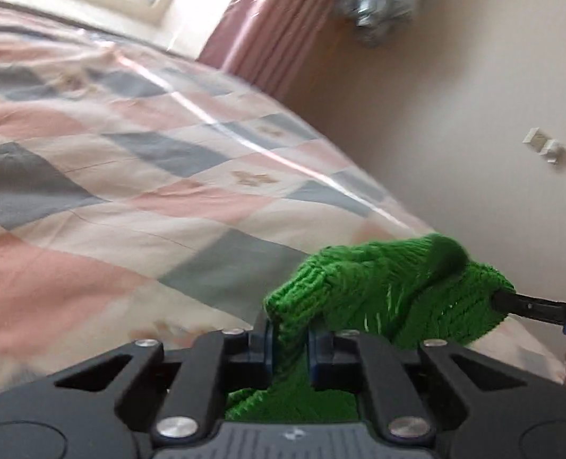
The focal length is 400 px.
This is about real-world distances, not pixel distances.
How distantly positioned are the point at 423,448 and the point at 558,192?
176.0 cm

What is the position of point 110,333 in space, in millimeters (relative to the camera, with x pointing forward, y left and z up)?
(254, 122, -74)

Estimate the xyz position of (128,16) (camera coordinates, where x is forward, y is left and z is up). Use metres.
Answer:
(1.981, 0.929, 1.262)

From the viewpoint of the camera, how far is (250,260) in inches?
16.54

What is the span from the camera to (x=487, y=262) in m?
1.60

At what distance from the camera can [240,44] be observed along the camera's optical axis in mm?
1688

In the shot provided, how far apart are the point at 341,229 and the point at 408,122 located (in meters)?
1.52

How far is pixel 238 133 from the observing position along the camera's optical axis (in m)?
0.80

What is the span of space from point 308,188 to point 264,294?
0.28m

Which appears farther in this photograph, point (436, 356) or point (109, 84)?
point (109, 84)

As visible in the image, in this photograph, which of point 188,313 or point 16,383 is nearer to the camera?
point 16,383

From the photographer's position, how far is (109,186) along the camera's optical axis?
1.355 ft

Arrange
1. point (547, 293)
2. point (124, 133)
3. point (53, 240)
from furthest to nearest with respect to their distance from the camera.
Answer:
1. point (547, 293)
2. point (124, 133)
3. point (53, 240)

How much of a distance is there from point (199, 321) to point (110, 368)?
9.35 inches

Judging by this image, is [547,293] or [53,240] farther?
[547,293]

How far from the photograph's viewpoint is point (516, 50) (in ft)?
4.81

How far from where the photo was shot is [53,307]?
245mm

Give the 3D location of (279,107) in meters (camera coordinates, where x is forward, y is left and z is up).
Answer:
(1.189, 0.014, 0.378)

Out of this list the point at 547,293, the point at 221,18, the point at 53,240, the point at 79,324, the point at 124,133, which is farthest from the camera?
the point at 221,18

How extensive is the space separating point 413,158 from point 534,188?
24.62 inches

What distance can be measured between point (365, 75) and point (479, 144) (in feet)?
2.44

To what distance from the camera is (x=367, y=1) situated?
1.55 metres

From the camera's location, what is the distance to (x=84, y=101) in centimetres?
55.1
